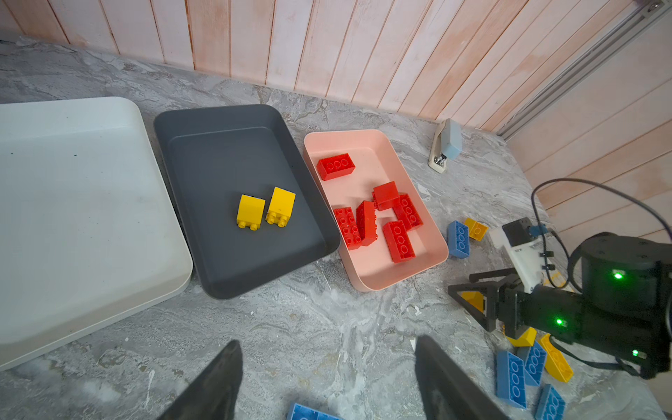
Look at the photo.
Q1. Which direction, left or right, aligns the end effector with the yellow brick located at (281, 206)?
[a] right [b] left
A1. [b]

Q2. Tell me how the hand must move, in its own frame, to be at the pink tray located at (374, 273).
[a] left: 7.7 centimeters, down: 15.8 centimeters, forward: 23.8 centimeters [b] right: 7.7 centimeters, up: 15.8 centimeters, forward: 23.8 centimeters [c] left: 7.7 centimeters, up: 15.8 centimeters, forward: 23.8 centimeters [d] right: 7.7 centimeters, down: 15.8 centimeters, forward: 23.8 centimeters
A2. [d]

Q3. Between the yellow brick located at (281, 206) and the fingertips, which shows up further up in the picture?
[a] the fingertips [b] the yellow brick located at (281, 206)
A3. [b]

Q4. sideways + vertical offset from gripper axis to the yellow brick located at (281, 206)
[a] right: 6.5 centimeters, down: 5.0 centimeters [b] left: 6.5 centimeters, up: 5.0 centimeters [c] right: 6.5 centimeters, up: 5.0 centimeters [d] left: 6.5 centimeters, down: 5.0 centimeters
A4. [d]

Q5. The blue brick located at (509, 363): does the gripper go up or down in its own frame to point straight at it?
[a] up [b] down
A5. [b]

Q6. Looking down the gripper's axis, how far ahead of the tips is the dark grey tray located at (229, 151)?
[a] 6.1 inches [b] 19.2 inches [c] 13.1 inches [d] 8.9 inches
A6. [c]

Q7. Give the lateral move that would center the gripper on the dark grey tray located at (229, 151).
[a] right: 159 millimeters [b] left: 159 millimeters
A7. [b]

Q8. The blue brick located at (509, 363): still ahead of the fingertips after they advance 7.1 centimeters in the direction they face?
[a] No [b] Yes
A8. [b]

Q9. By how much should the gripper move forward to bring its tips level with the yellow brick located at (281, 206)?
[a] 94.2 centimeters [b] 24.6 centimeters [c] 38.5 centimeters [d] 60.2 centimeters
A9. [b]

